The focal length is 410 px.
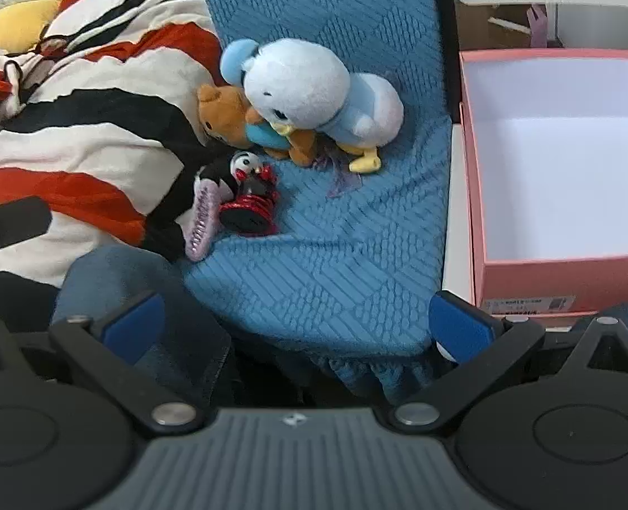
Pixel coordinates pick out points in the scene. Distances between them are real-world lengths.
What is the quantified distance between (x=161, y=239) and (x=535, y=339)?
1.637 ft

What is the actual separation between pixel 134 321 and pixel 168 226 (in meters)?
0.46

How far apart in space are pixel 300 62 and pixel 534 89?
0.32 metres

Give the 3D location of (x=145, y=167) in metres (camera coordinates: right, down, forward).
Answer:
(-0.223, -0.111, 0.500)

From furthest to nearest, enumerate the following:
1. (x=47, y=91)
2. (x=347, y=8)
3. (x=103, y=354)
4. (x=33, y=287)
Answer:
(x=47, y=91)
(x=347, y=8)
(x=33, y=287)
(x=103, y=354)

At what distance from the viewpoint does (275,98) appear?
439 millimetres

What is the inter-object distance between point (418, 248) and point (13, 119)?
2.656 feet

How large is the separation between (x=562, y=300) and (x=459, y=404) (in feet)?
1.04

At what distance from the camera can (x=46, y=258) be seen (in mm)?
390

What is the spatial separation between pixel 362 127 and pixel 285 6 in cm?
21.4

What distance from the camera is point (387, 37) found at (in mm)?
488

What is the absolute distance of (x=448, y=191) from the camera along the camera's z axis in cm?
49.2

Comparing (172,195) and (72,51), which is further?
(72,51)

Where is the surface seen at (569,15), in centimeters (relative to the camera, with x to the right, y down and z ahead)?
(69.2, -59.1, 78.3)

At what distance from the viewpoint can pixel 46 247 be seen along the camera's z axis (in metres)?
0.40

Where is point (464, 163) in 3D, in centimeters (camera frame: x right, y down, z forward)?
(19.9, -11.5, 50.3)

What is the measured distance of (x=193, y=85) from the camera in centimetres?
57.4

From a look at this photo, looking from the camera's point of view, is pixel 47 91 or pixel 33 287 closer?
pixel 33 287

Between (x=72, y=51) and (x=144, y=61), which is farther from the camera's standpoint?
(x=72, y=51)

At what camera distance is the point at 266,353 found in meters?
0.52

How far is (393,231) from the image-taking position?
472mm

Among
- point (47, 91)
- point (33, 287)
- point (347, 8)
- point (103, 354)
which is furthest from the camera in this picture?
point (47, 91)

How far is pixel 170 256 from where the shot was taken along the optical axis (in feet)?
1.70
